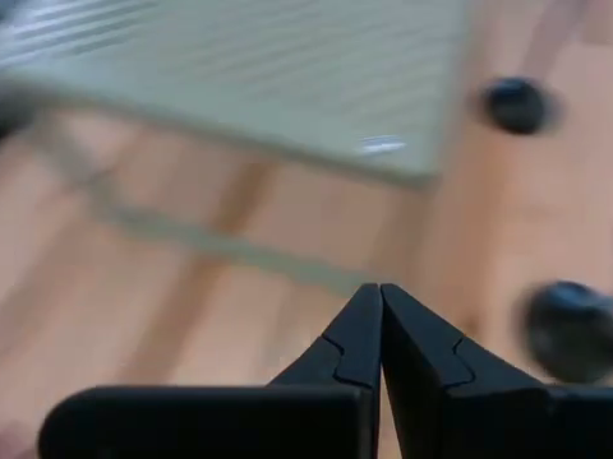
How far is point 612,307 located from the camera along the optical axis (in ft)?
0.904

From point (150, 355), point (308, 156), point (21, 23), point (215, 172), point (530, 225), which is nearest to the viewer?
point (308, 156)

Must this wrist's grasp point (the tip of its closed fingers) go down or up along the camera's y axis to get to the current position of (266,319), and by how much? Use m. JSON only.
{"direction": "down", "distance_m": 0.042}

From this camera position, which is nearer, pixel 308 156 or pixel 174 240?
pixel 308 156

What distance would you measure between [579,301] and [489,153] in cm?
14.9

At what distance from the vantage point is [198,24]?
0.739ft

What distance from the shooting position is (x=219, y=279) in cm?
30.6

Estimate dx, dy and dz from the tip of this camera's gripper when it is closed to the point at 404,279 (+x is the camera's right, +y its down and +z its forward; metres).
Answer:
(0.052, 0.017, 0.191)

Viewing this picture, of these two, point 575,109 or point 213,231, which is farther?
point 575,109

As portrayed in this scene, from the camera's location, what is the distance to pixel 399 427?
0.083m

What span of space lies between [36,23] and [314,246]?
21.1cm

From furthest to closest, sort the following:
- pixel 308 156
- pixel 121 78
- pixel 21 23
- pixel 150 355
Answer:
pixel 150 355 → pixel 21 23 → pixel 121 78 → pixel 308 156

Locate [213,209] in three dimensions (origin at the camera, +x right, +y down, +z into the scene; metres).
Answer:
(-0.074, -0.016, 0.341)

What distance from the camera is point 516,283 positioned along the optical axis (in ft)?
0.955

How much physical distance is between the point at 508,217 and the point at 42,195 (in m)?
0.379

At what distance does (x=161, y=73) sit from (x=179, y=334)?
0.547 feet

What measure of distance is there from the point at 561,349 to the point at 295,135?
0.229 m

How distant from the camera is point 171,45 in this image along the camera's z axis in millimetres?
216

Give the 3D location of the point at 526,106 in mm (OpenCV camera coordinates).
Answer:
(208, -117, 374)

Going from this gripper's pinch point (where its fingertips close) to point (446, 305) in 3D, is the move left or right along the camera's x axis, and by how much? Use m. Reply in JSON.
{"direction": "right", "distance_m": 0.079}

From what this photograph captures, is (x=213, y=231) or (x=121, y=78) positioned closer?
(x=121, y=78)

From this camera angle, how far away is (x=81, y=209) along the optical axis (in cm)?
34.6

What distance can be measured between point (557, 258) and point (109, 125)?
40.4cm

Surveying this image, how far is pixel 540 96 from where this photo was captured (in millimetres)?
392

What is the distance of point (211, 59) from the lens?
209 mm

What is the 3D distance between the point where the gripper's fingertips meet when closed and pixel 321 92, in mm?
119

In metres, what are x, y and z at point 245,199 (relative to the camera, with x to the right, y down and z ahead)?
(-0.049, -0.024, 0.346)
